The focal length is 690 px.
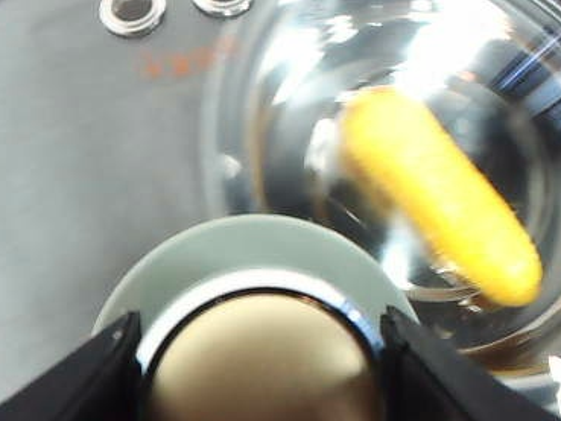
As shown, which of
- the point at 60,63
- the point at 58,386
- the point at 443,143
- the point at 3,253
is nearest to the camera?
the point at 58,386

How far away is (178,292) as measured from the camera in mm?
123

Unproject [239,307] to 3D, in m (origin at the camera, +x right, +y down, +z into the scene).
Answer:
(-0.007, 0.016, 0.110)

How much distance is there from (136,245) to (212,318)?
0.959 ft

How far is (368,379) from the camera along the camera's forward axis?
11.0cm

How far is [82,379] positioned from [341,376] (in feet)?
0.128

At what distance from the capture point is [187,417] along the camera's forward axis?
107mm

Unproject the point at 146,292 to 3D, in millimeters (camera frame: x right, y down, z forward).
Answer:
(-25, 15, 127)

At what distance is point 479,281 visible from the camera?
13.20 inches

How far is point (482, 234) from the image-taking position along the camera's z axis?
329 millimetres

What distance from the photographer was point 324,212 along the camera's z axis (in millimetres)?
341

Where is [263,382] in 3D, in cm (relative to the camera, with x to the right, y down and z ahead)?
(-0.3, 2.7, 10.8)

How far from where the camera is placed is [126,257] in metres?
0.400

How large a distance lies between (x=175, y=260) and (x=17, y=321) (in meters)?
0.308

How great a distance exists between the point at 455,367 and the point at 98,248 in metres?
0.325

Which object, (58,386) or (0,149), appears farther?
(0,149)

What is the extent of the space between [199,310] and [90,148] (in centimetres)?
28.7

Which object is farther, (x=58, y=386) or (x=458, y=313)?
(x=458, y=313)

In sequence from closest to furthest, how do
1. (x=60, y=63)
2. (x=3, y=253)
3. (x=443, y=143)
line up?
1. (x=443, y=143)
2. (x=60, y=63)
3. (x=3, y=253)

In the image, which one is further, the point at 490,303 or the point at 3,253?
the point at 3,253

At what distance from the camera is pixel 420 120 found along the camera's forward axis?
0.316 m

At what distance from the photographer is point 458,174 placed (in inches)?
12.86

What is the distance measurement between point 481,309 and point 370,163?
89 millimetres
